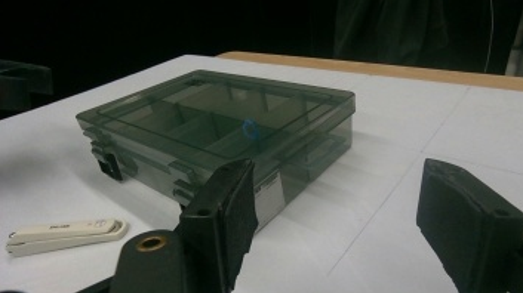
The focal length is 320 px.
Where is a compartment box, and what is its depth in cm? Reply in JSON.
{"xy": [211, 119], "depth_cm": 26.3}
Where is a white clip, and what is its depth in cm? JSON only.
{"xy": [36, 238], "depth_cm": 20.2}
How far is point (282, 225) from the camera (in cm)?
20.4
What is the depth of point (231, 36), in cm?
113.4
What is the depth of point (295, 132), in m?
0.204
